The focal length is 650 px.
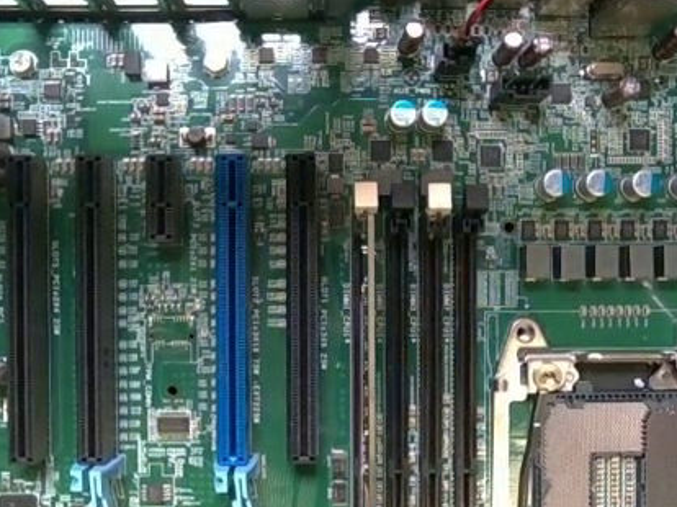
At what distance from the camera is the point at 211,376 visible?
193 millimetres

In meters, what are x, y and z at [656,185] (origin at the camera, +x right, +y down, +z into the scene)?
(0.096, -0.020, 0.198)

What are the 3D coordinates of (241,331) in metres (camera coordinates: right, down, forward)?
(-0.029, 0.023, 0.187)

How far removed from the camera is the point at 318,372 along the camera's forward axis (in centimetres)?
19.3

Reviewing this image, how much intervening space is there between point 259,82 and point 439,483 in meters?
0.133

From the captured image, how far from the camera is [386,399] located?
19.3cm

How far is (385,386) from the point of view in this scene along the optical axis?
0.193 m

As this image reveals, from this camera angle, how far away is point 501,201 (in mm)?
199

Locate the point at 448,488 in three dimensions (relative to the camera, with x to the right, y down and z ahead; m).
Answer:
(0.033, 0.071, 0.192)

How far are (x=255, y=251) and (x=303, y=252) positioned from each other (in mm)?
15

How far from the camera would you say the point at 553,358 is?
19.4 cm

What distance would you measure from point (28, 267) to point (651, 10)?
0.630 ft

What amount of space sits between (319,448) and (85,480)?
0.068 m

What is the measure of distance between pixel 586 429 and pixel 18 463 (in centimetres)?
17.0

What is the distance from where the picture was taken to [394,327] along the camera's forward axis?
7.65 inches

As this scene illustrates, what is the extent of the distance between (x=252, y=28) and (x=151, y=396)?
116 millimetres

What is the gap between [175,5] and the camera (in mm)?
190

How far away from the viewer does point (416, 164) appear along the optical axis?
19.9cm
